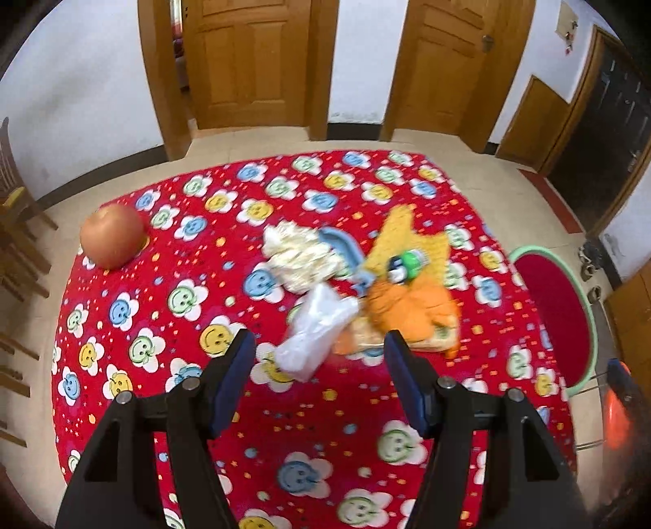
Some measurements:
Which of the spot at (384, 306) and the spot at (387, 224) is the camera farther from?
The spot at (387, 224).
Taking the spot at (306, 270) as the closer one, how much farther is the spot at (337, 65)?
80.1 centimetres.
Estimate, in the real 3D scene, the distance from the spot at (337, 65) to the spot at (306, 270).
133.0 centimetres.
